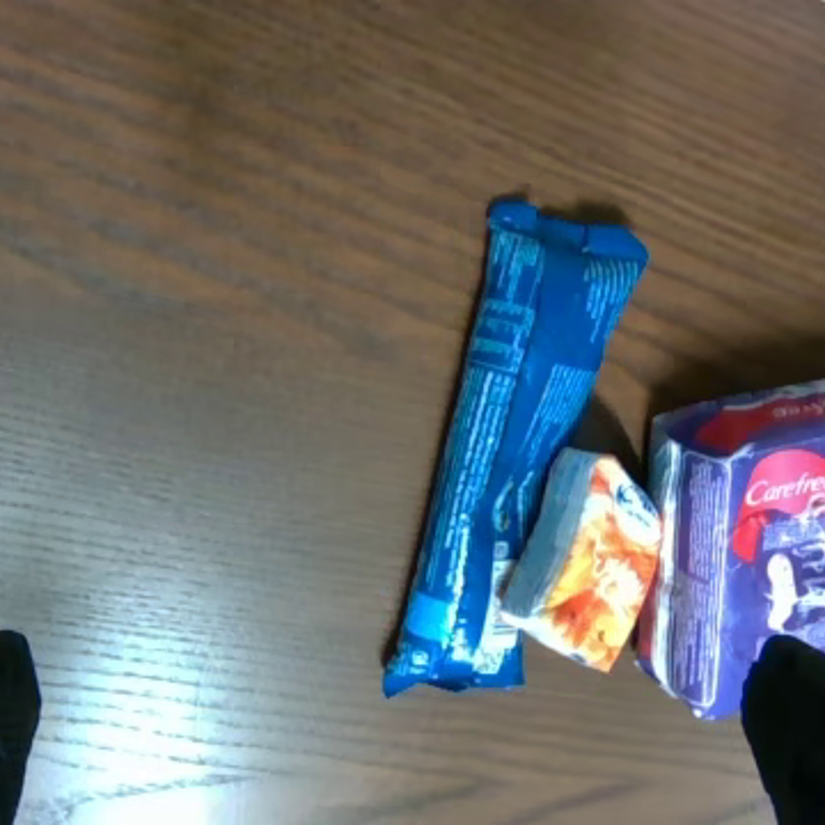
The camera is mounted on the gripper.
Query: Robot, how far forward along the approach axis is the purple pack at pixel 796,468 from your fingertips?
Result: 0.171 metres
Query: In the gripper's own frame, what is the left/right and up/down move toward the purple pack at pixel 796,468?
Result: 0.155 metres right; 0.069 metres down
